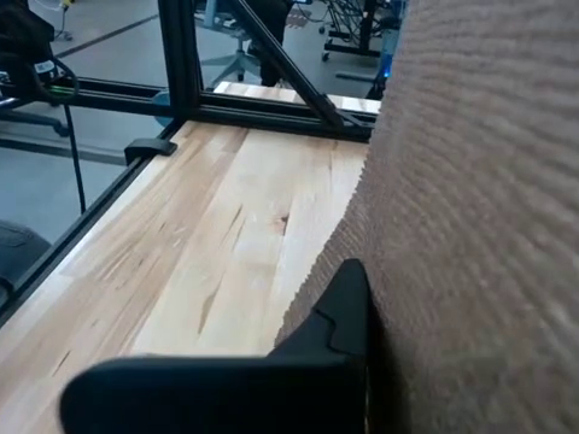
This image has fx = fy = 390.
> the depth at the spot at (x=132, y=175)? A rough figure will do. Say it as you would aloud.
forty-eight centimetres
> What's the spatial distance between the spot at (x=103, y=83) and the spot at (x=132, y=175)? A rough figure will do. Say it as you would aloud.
twenty-six centimetres
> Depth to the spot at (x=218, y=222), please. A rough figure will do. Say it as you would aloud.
forty-two centimetres
